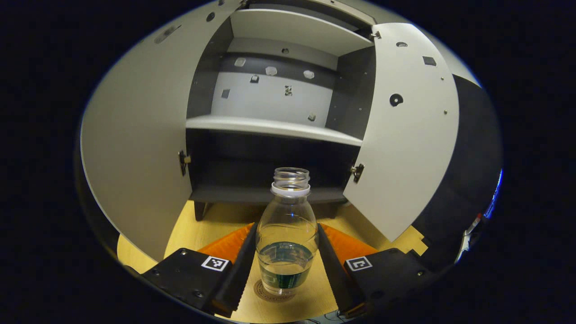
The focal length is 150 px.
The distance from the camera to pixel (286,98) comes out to 51.1 centimeters.
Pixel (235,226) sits 36.6 centimeters from the camera.
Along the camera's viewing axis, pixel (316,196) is 37.3 centimeters out.
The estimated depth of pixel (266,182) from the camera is 41.3 centimeters.
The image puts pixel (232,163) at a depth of 49.4 centimeters.
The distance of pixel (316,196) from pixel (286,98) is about 42.3 centimeters.
